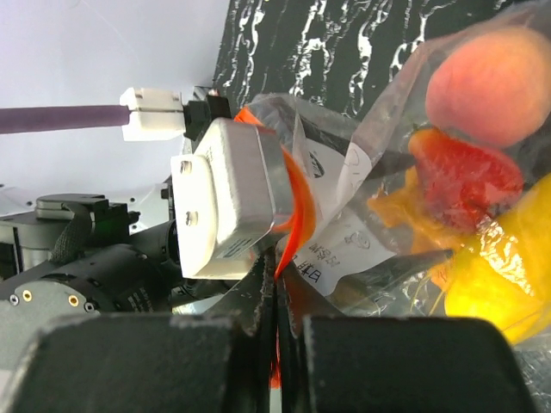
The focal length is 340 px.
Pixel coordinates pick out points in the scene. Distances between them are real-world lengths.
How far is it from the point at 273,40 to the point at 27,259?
1.340ft

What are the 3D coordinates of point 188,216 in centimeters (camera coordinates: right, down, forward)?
(-3.1, 0.2, 11.6)

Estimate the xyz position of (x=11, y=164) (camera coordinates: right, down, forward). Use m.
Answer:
(-0.488, -0.083, 0.609)

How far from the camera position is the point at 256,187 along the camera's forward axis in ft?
0.353

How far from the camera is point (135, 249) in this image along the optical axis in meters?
0.206

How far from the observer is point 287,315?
78 millimetres

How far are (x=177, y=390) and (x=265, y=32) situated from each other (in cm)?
52.7

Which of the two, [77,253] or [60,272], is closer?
[60,272]

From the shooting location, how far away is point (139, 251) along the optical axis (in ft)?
0.668

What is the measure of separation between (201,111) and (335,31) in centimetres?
31.6

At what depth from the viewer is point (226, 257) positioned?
0.118 metres

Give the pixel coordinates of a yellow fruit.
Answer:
(498, 284)

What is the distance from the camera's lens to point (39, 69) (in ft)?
1.750

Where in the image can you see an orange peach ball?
[491,82]

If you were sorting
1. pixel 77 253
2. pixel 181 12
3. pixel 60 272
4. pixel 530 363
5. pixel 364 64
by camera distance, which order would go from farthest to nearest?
pixel 181 12 → pixel 364 64 → pixel 530 363 → pixel 77 253 → pixel 60 272

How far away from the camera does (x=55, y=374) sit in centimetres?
3.0

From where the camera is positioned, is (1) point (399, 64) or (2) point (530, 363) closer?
(2) point (530, 363)

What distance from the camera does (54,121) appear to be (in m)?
0.102

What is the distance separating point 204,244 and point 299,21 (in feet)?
1.312
